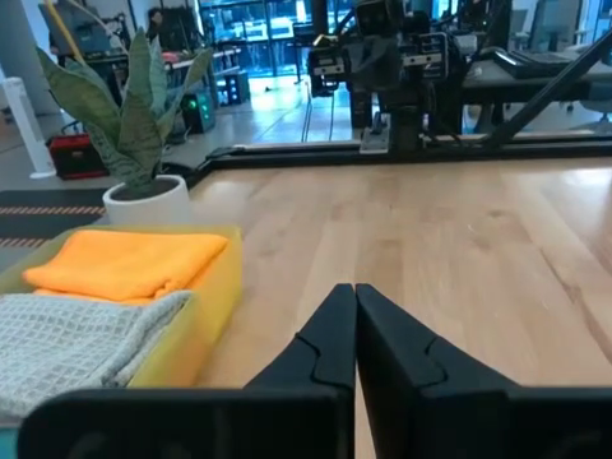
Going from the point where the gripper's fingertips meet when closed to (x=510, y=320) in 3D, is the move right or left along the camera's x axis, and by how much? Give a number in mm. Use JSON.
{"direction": "right", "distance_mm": 156}

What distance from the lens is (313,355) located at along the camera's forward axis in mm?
67

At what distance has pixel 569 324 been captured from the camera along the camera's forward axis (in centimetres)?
32.2

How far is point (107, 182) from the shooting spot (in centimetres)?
365.0

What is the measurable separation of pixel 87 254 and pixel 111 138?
137 mm

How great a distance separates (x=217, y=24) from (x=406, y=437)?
492.8 cm

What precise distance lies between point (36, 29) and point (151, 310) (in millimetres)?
6272

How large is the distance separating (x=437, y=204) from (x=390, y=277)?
189 mm

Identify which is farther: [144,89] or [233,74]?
[233,74]

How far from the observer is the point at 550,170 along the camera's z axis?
0.626 m

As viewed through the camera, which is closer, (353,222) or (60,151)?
(353,222)

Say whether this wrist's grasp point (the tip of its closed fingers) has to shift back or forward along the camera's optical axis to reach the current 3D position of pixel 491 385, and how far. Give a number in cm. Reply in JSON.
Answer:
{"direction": "back", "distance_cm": 5.3}

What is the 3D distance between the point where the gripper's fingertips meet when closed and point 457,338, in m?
0.250

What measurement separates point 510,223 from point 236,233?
32.1 cm

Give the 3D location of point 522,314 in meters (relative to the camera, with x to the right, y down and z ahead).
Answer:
(0.182, 0.071, 0.340)

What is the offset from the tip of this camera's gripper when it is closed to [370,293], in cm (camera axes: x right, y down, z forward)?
(0.2, -0.5, -1.0)

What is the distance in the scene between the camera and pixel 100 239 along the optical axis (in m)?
0.400

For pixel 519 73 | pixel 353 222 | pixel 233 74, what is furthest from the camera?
pixel 233 74

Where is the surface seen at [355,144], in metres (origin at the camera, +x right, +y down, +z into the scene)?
(0.095, -0.163, 0.794)

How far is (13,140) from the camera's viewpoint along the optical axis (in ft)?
17.072

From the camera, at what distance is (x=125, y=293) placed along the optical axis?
0.329 metres

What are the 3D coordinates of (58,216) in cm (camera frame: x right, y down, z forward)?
(-182.9, -9.8, 307.8)

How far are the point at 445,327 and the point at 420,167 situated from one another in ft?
1.353

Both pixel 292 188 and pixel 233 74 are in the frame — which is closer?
pixel 292 188

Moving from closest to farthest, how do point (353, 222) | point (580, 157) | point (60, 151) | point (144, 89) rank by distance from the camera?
1. point (144, 89)
2. point (353, 222)
3. point (580, 157)
4. point (60, 151)

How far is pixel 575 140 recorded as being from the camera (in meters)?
0.699

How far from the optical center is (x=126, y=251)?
1.252 feet
